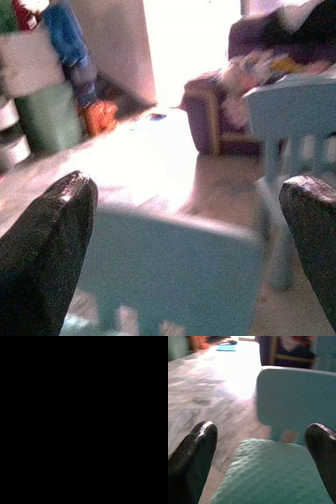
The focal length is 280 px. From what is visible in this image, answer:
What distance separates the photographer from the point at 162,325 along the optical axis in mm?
486

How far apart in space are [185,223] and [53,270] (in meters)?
0.349

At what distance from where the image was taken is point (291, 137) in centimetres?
107.5

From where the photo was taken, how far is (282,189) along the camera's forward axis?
0.348 feet

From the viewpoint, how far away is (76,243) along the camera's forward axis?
8.2 centimetres

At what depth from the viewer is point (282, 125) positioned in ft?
3.449

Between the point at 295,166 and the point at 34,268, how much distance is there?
1186 millimetres

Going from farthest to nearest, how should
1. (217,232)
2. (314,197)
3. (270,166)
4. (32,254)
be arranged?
1. (270,166)
2. (217,232)
3. (314,197)
4. (32,254)

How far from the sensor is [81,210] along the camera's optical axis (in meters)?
0.086

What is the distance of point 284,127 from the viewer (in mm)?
1056

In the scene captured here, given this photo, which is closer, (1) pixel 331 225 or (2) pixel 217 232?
(1) pixel 331 225

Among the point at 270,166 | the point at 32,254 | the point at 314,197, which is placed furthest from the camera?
the point at 270,166

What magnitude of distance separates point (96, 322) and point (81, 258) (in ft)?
1.769

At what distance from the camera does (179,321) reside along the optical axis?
46.5 cm

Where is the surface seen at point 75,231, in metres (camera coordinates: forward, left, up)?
(0.081, 0.026, -0.018)

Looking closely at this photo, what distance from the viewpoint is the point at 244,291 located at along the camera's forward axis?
39.3 cm

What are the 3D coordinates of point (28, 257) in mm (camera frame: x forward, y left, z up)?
(61, 30, -19)

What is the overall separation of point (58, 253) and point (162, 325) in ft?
1.592

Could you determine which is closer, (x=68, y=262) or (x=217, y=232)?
(x=68, y=262)

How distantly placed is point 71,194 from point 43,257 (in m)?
0.023

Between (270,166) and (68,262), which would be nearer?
(68,262)

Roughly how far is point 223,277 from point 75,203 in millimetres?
365

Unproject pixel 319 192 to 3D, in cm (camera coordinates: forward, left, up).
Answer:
(8.4, -4.5, -0.7)
